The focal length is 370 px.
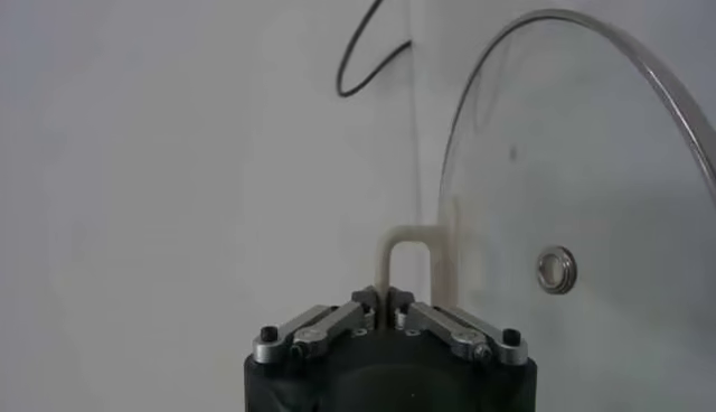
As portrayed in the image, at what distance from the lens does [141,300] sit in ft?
1.595

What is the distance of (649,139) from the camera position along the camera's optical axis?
14.9cm

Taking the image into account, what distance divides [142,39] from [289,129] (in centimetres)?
22.8

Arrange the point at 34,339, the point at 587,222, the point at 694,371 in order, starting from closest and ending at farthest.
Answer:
the point at 694,371, the point at 587,222, the point at 34,339

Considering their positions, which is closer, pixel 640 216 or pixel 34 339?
pixel 640 216

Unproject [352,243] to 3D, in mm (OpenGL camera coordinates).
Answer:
(-10, -51, -530)

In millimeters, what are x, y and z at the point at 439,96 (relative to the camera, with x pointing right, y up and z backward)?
(92, 128, -425)

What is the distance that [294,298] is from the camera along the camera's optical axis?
516 mm

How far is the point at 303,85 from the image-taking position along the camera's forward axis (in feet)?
1.737

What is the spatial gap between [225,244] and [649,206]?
46.9 cm

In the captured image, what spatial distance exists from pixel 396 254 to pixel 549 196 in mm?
330

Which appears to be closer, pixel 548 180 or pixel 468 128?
pixel 548 180

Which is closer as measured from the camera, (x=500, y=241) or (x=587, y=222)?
(x=587, y=222)

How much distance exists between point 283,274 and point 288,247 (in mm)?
38

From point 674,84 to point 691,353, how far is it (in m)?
0.101

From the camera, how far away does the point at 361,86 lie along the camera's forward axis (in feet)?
1.730

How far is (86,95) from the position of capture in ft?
1.598

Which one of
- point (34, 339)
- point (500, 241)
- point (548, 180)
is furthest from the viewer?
point (34, 339)

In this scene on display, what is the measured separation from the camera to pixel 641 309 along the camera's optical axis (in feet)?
0.514

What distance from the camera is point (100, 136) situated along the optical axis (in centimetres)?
48.9

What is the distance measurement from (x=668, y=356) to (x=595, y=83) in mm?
124

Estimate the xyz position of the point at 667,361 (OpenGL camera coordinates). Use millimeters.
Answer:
(124, -61, -146)

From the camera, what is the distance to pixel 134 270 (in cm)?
48.7
